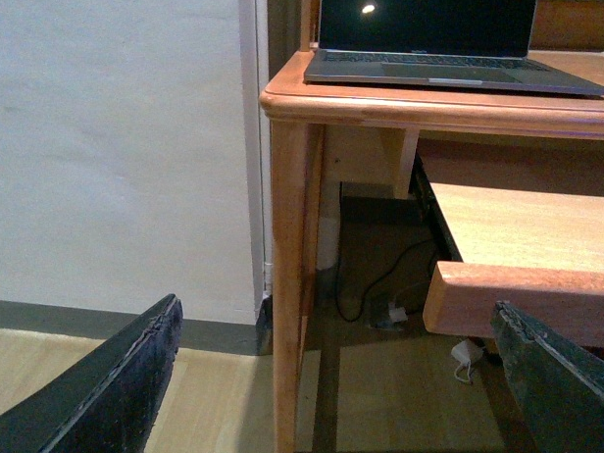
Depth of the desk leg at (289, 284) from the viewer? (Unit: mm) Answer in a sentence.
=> The camera is separated from the desk leg at (289, 284) by 494 millimetres.
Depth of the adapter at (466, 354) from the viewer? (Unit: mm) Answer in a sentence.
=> The camera is separated from the adapter at (466, 354) by 983 millimetres.
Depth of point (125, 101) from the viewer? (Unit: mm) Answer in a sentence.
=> The camera is separated from point (125, 101) by 673 millimetres.
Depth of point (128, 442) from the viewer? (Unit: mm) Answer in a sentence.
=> The camera is separated from point (128, 442) by 77 millimetres.
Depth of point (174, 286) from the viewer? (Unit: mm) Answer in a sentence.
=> The camera is separated from point (174, 286) by 887 millimetres.
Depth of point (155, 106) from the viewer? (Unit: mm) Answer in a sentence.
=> The camera is separated from point (155, 106) by 674 millimetres.
